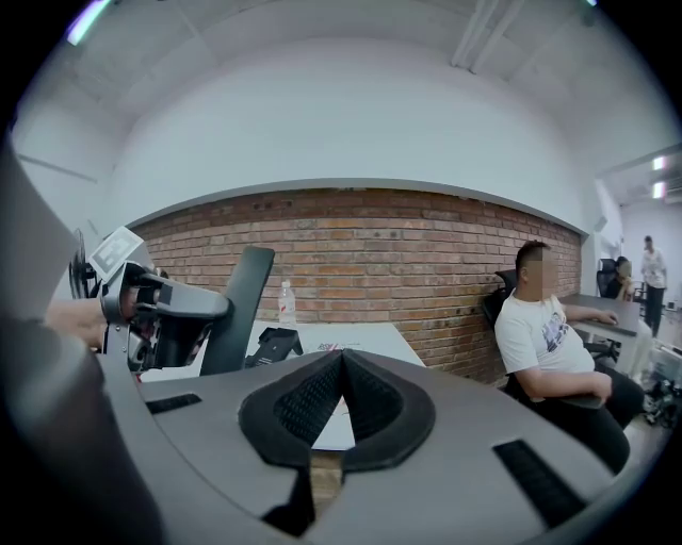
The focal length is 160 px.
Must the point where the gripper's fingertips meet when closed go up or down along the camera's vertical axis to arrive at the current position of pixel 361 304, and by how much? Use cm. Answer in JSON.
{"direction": "down", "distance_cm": 11.5}

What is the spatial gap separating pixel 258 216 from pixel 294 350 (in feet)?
2.36

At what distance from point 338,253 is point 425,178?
0.56 metres

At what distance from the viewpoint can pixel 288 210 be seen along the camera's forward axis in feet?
2.62

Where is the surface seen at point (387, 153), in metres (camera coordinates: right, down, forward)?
(0.212, -0.549, 0.638)

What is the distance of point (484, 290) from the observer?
77.3 cm

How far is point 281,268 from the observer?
0.80m

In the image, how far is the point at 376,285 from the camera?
79.0 centimetres

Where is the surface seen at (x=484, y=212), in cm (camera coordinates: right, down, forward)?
(87.4, -36.4, 76.5)

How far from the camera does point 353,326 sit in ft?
2.52

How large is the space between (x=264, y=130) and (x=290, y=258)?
0.72 meters

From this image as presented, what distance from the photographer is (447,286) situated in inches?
30.72

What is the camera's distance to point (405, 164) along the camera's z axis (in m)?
0.64

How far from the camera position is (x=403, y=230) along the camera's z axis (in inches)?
30.82

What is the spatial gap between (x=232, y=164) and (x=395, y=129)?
86.0 centimetres

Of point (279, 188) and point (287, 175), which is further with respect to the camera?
point (279, 188)

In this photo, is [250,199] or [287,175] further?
[250,199]

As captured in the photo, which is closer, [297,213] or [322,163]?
[322,163]

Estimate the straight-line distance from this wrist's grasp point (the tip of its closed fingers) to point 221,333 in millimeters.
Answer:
128

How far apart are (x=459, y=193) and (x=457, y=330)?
0.76m

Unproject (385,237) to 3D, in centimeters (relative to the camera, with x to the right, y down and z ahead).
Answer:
(21.8, -16.9, 78.6)

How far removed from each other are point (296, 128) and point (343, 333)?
1.04 metres

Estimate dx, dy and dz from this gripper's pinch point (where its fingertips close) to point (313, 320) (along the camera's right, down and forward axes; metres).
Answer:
(-0.137, 0.202, 0.695)

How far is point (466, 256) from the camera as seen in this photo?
77.5 centimetres

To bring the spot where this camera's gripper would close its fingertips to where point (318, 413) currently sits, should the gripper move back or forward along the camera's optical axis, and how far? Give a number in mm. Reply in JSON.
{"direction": "back", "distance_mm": 31}
